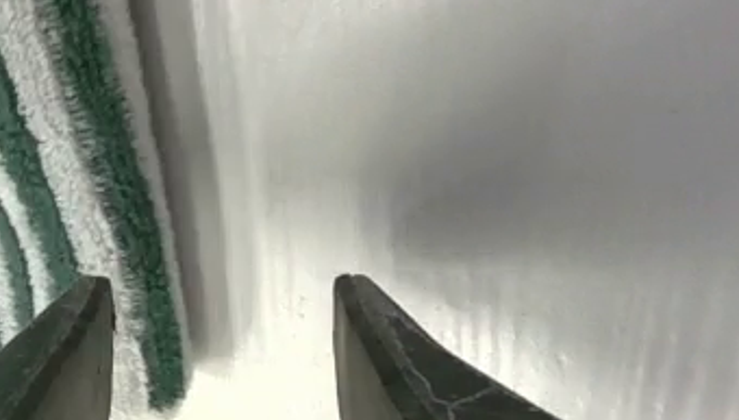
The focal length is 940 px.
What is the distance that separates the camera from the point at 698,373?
14.2 cm

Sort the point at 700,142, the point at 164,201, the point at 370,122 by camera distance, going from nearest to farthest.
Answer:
1. the point at 700,142
2. the point at 370,122
3. the point at 164,201

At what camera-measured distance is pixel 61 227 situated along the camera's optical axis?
183mm

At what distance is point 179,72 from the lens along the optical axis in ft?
0.524

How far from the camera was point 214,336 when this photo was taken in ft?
0.631

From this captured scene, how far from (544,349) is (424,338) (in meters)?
0.043

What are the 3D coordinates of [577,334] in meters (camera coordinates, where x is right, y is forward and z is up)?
(0.031, 0.149, -0.019)

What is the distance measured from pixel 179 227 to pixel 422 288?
0.052 m

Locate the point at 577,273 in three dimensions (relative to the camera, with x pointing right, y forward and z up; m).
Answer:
(0.029, 0.143, -0.009)

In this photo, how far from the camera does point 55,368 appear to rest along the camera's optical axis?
0.322 ft

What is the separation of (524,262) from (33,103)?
0.091 metres

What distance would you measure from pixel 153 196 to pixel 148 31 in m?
0.032

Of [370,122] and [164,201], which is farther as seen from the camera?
[164,201]

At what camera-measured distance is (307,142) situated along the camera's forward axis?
154 millimetres

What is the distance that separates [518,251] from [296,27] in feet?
0.156

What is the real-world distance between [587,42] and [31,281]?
0.132 m

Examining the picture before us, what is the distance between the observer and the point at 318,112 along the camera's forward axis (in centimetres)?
15.0

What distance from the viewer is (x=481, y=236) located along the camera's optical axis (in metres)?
0.148

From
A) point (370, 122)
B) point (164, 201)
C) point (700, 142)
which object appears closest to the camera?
point (700, 142)

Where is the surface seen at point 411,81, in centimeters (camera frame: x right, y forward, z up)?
(0.6, 13.9, 1.9)

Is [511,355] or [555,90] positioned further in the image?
[511,355]

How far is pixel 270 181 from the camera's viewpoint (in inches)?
6.40
